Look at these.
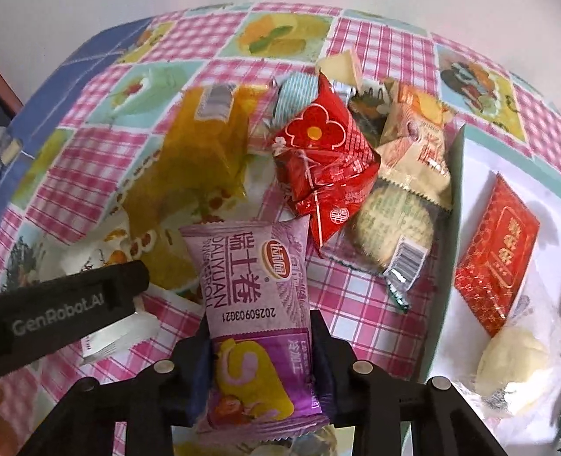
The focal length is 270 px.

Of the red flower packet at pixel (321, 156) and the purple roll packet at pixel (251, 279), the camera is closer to the purple roll packet.
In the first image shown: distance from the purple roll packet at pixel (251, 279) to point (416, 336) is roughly 107 mm
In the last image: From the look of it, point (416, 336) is 133 mm from the camera.
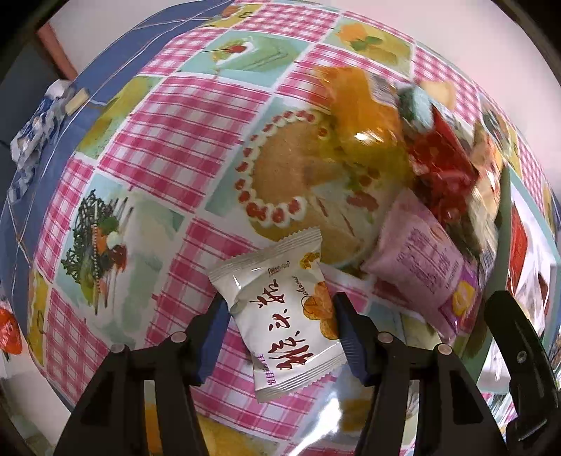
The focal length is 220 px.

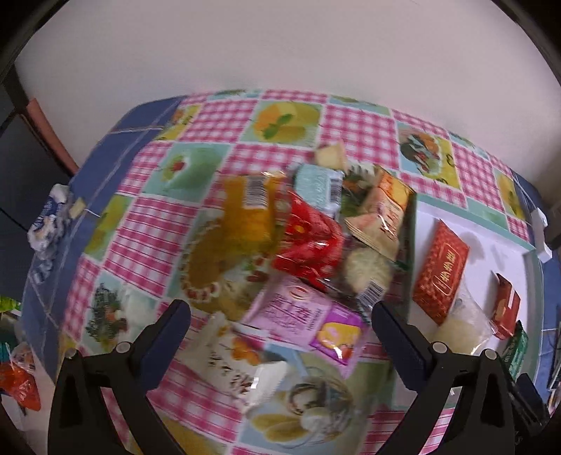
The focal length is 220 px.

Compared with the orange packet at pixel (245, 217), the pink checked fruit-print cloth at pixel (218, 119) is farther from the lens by 141 mm.
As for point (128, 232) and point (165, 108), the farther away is point (165, 108).
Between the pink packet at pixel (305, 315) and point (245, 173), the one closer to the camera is the pink packet at pixel (305, 315).
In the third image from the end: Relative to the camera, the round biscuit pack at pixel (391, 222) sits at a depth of 135 mm.
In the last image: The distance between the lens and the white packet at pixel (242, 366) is 154 mm.
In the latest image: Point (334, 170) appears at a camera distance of 227 mm.
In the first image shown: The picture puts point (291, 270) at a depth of 101 mm.
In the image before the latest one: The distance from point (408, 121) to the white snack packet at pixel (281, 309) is 164 mm.
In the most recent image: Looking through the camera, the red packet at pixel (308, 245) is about 168 mm away.
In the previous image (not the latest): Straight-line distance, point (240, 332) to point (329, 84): 170 mm.
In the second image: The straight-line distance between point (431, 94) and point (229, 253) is 237 mm.
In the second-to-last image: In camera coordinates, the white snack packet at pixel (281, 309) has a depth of 100 mm.
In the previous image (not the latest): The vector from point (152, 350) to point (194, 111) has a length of 170 mm.
